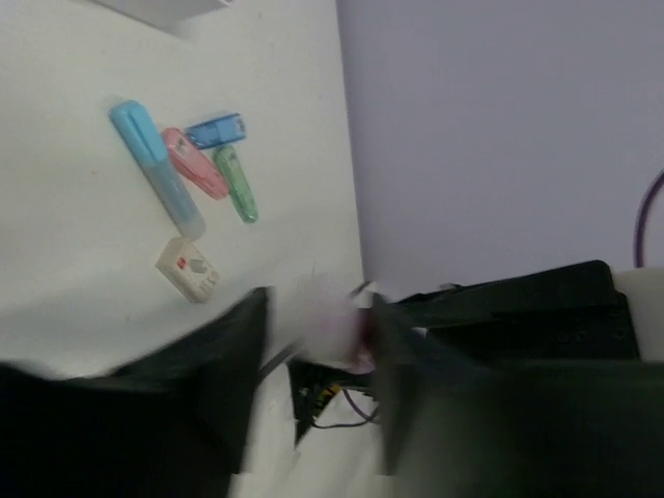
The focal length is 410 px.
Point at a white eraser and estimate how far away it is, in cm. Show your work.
Pixel: (183, 265)
Edges: (166, 246), (210, 293)
Size in pixels = √((210 − 166)² + (293 − 246)²) = 64 px
Physical size ≈ 5.4 cm
Distance from the camera = focal length × physical size ÷ size in pixels = 410 × 5.4 ÷ 64 = 34.6 cm
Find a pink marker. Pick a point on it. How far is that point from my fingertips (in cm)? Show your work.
Where the fingertips would meet: pixel (315, 298), depth ≈ 14.9 cm
Pink marker: pixel (192, 165), depth ≈ 34.4 cm
Forward = object depth − fingertip depth = 34.4 − 14.9 = 19.5 cm
Right of the fingertips ≈ -11.2 cm
Down from the fingertips ≈ -9.0 cm
Distance = √(forward² + right² + down²) = √(19.5² + (-11.2)² + (-9.0)²) = 24.2 cm
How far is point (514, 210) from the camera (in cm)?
71.9
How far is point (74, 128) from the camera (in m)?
0.26
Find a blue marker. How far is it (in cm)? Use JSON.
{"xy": [132, 119], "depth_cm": 28.4}
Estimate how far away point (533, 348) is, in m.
0.20
